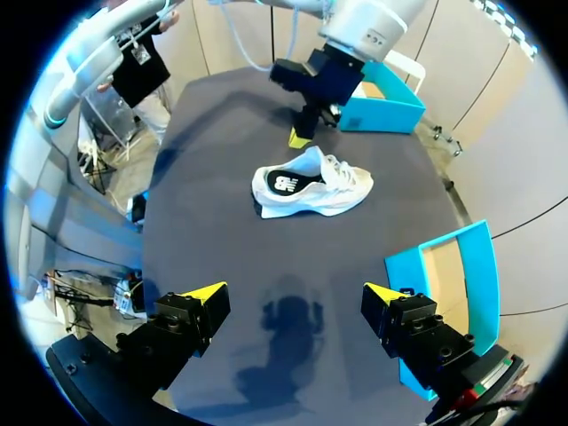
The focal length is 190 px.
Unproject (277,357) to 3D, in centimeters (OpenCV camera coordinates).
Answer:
(-4.3, 31.0, 33.1)

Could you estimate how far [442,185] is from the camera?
502 millimetres

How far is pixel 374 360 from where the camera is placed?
0.326 metres

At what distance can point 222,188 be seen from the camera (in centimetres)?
46.4

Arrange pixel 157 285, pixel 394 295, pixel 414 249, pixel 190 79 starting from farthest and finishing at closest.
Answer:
1. pixel 190 79
2. pixel 157 285
3. pixel 414 249
4. pixel 394 295

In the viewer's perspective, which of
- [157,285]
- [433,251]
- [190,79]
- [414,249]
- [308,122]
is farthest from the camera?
[190,79]

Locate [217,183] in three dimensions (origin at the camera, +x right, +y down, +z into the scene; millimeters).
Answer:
(-213, -95, 469)

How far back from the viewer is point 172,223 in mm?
426

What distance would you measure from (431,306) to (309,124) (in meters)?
0.280

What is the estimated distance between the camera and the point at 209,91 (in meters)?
0.632

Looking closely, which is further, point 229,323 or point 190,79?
point 190,79

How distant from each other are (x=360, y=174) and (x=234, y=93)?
2.011ft

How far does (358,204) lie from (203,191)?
411mm

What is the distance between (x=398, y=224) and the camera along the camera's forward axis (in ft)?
1.462

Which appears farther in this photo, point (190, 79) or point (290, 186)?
point (190, 79)

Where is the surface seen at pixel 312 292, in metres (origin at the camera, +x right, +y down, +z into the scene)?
(0.036, 0.163, 0.386)

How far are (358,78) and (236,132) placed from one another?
1.479ft

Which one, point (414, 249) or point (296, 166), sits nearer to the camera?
point (414, 249)

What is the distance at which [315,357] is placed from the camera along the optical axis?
0.333 metres

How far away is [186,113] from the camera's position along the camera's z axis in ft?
1.907

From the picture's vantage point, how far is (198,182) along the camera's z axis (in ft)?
1.539

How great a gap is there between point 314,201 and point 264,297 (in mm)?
236

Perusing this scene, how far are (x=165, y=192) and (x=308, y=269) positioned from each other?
1.521 feet
